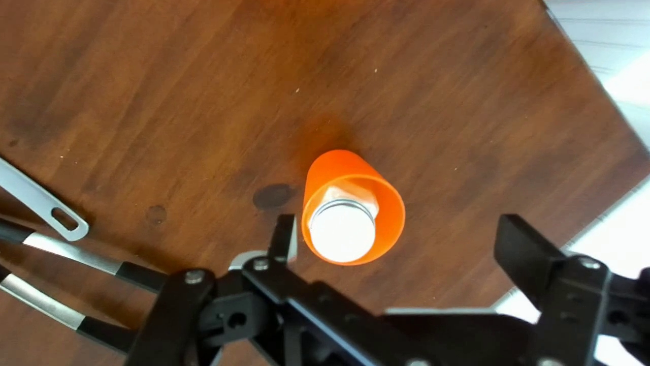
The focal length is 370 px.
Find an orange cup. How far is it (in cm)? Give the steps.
Pixel: (339, 165)
Edges: (303, 202), (404, 215)
Apparent size = √((404 − 303)² + (215 − 202)²) = 102 px
Real size ≈ 7.4 cm
Distance from the camera = focal length × real size ÷ apparent size = 370 × 7.4 ÷ 102 = 26.8 cm
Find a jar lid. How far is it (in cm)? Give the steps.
Pixel: (342, 222)
Edges: (310, 235), (375, 226)
Apparent size = √((375 − 310)² + (235 − 226)²) = 66 px
Real size ≈ 4.3 cm
Distance from the camera = focal length × real size ÷ apparent size = 370 × 4.3 ÷ 66 = 24.1 cm
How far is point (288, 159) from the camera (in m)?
0.337
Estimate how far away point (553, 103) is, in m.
0.345
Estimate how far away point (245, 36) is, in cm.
28.8
